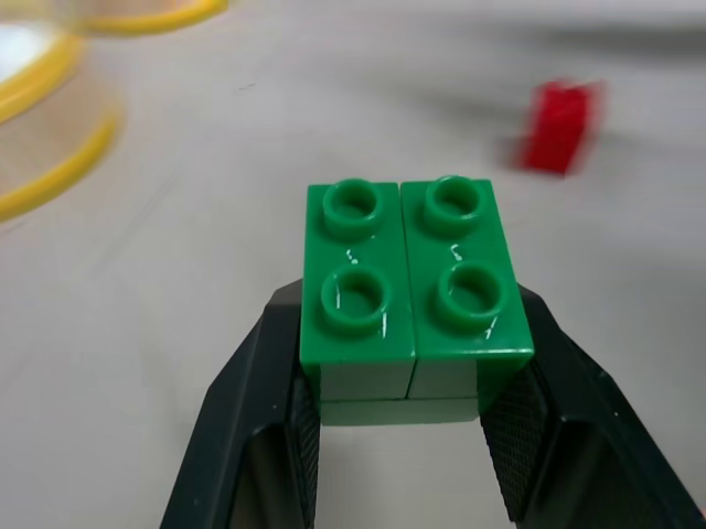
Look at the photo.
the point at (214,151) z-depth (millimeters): 264
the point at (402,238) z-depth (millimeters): 73
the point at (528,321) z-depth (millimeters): 72
